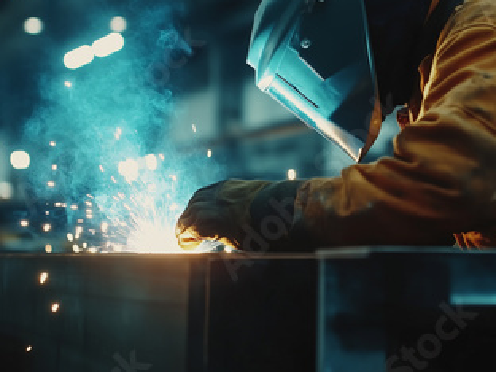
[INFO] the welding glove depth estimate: 1334 millimeters
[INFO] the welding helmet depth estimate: 1530 millimeters
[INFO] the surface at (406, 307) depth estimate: 1074 millimeters
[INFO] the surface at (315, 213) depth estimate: 1245 millimeters
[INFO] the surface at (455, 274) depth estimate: 1077 millimeters
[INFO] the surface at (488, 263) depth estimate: 1086 millimeters
